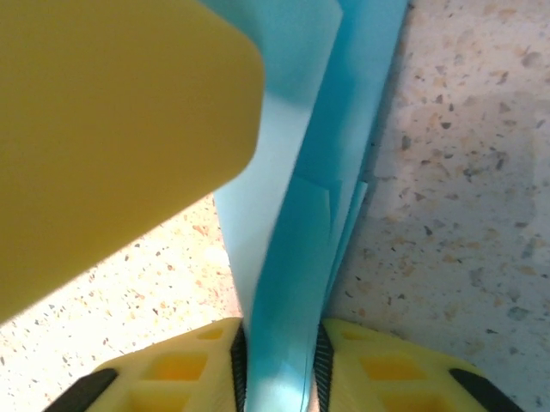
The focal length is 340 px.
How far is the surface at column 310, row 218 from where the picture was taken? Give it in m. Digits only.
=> 0.084
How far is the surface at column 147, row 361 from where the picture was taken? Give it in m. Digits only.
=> 0.066
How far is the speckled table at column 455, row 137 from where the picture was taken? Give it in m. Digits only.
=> 0.073
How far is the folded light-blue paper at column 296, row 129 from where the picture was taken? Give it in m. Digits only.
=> 0.080
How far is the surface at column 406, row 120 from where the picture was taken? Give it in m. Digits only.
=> 0.076
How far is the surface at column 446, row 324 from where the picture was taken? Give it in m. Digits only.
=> 0.080
